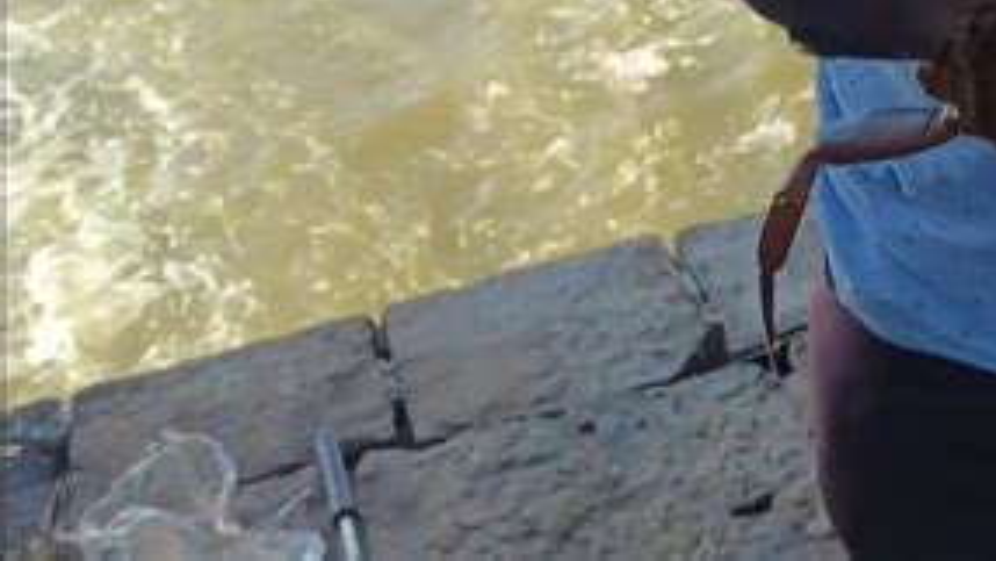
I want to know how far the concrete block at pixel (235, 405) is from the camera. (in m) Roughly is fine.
Close to 3.8 m.
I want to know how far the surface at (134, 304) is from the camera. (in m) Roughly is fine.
Close to 5.1 m.
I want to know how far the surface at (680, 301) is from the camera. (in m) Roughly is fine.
Close to 4.0 m.
